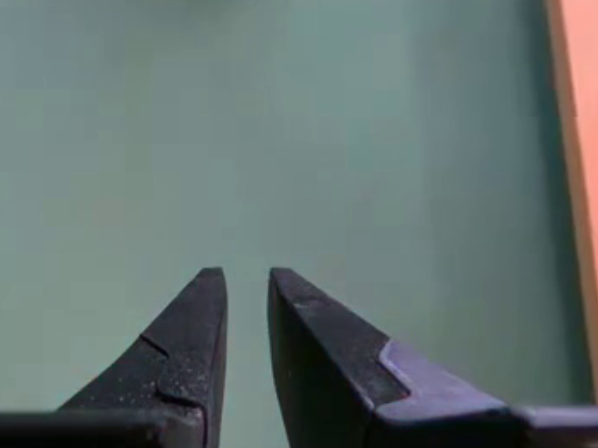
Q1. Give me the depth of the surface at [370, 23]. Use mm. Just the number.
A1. 320

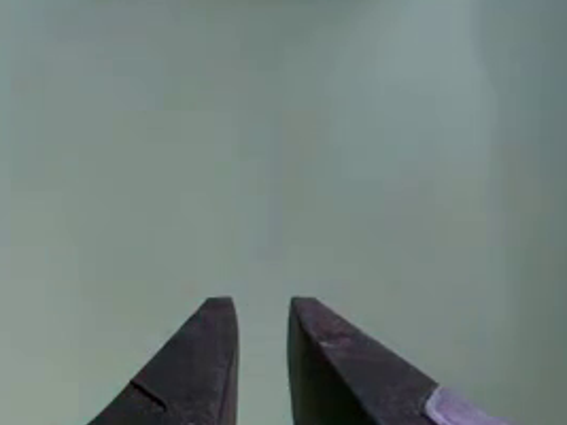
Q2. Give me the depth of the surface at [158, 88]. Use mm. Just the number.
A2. 274

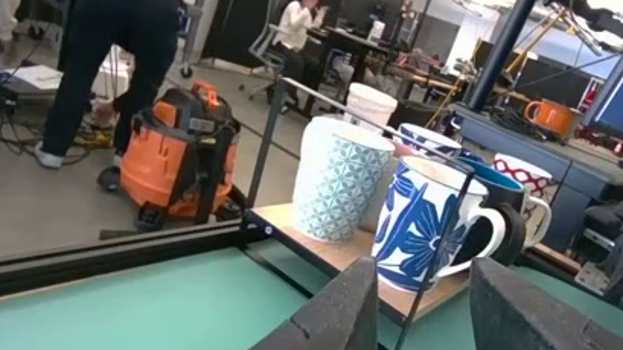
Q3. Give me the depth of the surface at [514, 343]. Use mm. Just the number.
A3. 74

